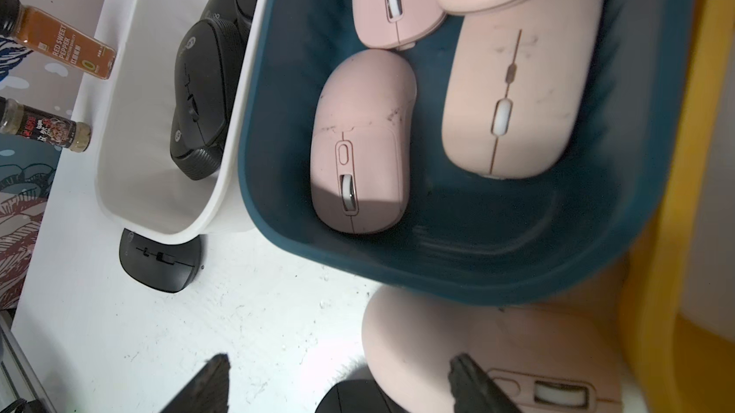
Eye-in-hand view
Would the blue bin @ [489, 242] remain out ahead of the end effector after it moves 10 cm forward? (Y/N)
N
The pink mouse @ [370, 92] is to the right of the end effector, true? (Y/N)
Y
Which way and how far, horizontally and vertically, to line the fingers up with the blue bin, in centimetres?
Right 7.4 cm / up 0.5 cm
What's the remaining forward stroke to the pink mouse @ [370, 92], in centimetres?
10.3 cm
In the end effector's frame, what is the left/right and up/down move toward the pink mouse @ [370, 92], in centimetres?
Right 1.5 cm / up 6.7 cm
